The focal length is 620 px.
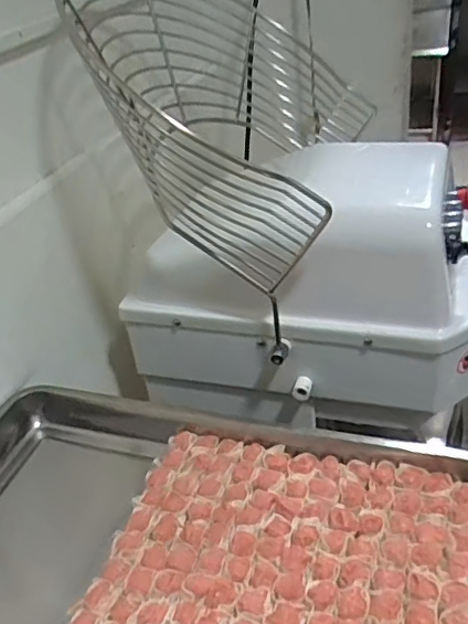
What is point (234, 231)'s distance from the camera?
2.442 feet

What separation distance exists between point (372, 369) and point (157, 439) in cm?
29.5

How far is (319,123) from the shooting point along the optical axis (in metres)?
1.07

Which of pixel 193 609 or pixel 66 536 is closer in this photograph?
pixel 193 609

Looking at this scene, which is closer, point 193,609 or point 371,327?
point 193,609

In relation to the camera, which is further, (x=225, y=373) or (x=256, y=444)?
(x=225, y=373)

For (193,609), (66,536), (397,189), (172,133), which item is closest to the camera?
(193,609)

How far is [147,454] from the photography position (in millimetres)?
764

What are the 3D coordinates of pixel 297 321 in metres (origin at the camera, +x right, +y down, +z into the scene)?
(0.084, 0.013, 0.820)

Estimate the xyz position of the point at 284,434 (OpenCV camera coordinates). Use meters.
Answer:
(0.057, 0.138, 0.702)

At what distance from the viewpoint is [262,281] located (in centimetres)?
78.5

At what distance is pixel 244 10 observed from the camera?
40.81 inches

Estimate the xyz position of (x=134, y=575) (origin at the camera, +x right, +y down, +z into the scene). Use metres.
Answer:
(-0.095, 0.251, 0.588)

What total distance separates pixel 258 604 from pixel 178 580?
79mm

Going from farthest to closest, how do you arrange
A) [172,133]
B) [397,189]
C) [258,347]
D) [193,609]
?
[397,189], [258,347], [172,133], [193,609]

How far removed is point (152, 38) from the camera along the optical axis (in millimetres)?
985

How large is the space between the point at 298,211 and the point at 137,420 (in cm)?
32.1

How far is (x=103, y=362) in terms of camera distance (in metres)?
0.98

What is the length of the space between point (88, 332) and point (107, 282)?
3.87 inches

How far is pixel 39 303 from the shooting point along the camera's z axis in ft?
2.78

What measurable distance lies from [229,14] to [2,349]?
2.090 feet

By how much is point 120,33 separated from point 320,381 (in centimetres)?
64.8

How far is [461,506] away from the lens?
610 mm
